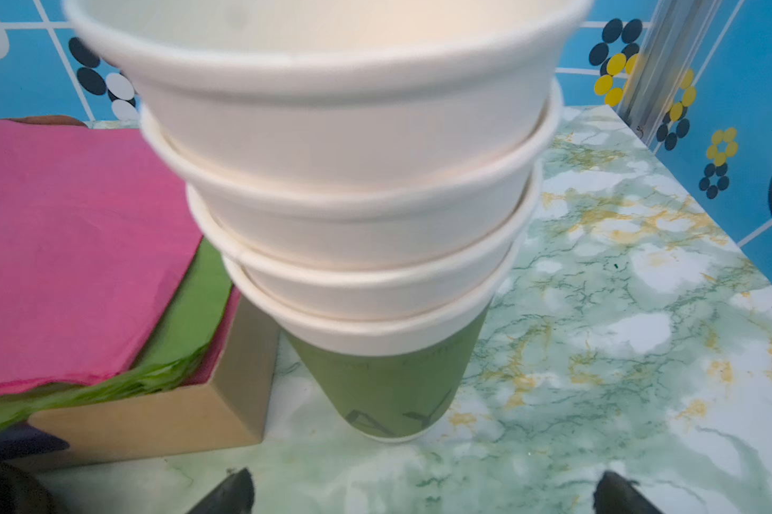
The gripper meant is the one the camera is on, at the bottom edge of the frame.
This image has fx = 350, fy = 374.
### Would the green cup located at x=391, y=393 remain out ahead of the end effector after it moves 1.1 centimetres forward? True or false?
True.

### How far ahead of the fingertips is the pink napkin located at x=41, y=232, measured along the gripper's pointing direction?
108 millimetres.

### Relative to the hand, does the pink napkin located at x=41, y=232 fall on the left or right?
Left.

